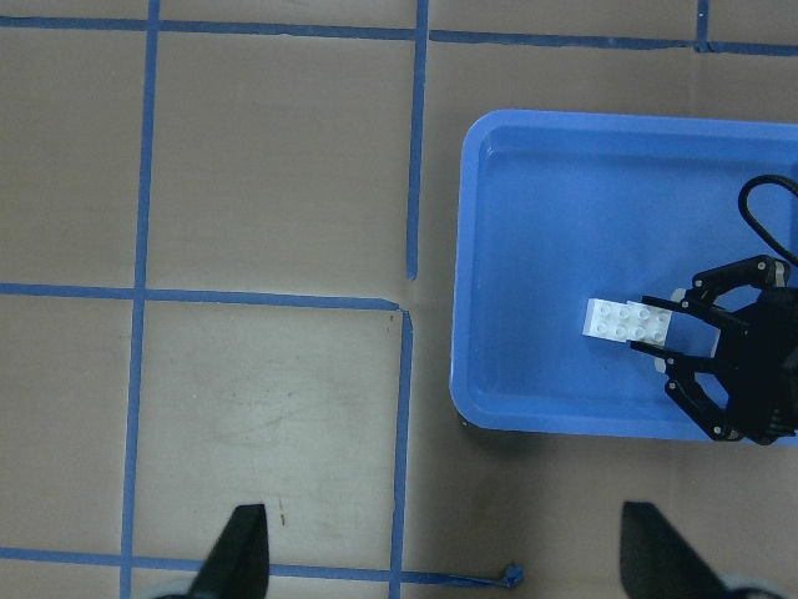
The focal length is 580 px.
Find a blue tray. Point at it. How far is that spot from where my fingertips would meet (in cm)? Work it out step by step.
Where the fingertips would meet: pixel (447, 509), depth ~ 16.0 cm
Blue tray: pixel (611, 206), depth ~ 50.9 cm
Forward = object depth - fingertip depth = 50.9 - 16.0 = 34.9 cm
Right of the fingertips ~ 17.2 cm
Down from the fingertips ~ -14.1 cm
Total distance = sqrt(forward**2 + right**2 + down**2) = sqrt(34.9**2 + 17.2**2 + (-14.1)**2) = 41.4 cm
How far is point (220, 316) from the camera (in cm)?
51.7
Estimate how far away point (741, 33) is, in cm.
50.9
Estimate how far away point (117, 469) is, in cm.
51.8
